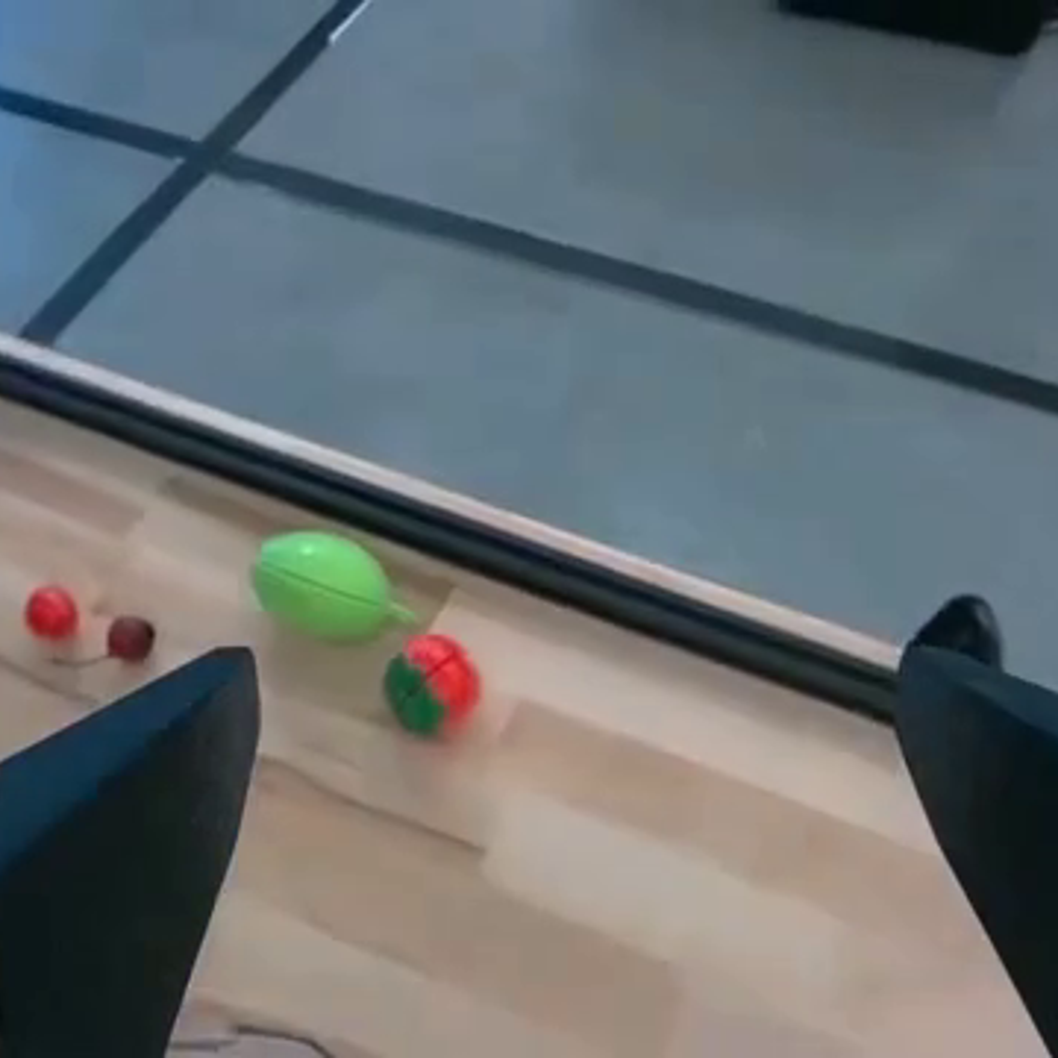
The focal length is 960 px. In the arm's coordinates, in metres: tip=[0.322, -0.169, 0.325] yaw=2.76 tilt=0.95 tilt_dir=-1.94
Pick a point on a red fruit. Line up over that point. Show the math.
Red fruit: pixel (54, 615)
Going straight down, the gripper lands at: (561, 1027)
Offset right in the picture ≈ -0.242 m
Offset up in the picture ≈ 0.176 m
Picture right, in the arm's axes = (cos(yaw), sin(yaw)) = (cos(2.76), sin(2.76)) = (-0.928, 0.372)
Picture up, in the arm's axes = (-sin(yaw), cos(yaw)) = (-0.372, -0.928)
Move = offset right * picture right + offset up * picture up = -0.242 * (-0.928, 0.372) + 0.176 * (-0.372, -0.928) = (0.159, -0.253) m
New position = tip + move = (0.322, -0.169) + (0.159, -0.253) = (0.481, -0.422) m
Length of the move = sqrt(0.159^2 + (-0.253)^2) = 0.299 m
Lined up before moving (within 0.02 m)? 0.299 >= 0.02, so no
